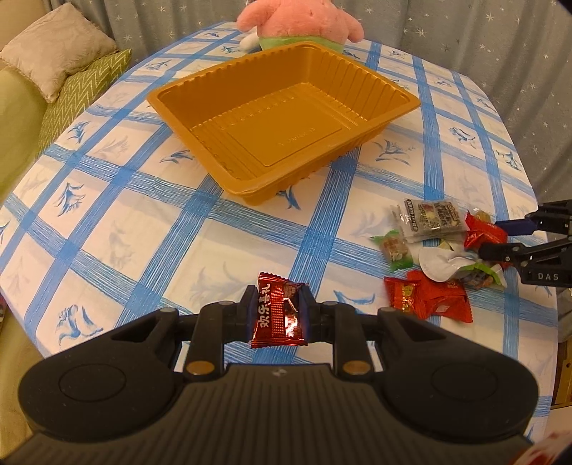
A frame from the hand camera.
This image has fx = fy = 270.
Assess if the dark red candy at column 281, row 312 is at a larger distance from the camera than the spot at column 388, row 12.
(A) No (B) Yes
A
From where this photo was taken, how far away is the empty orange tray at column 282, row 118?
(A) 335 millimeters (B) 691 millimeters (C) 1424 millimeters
A
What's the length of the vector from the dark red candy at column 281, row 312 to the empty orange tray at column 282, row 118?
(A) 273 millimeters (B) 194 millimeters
A
